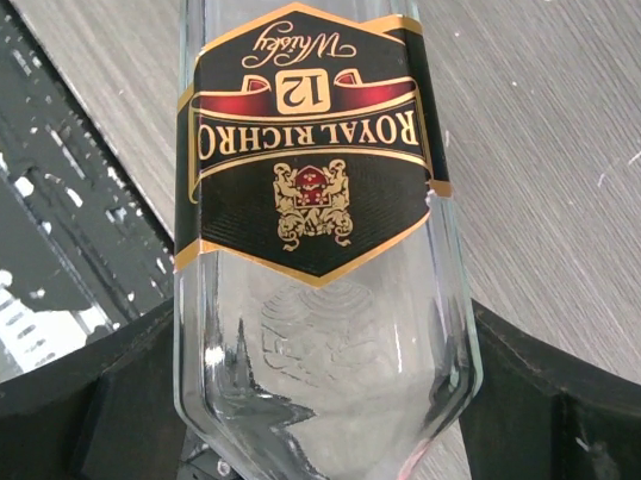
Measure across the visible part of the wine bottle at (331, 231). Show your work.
Actual span ≈ 6.2 cm
Opposite edges: (175, 233), (455, 230)
Span in pixels = √((455 − 175)² + (233 − 230)²) = 280 px
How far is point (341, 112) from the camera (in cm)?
11.7
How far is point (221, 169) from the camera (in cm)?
11.2
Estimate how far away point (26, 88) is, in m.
0.32
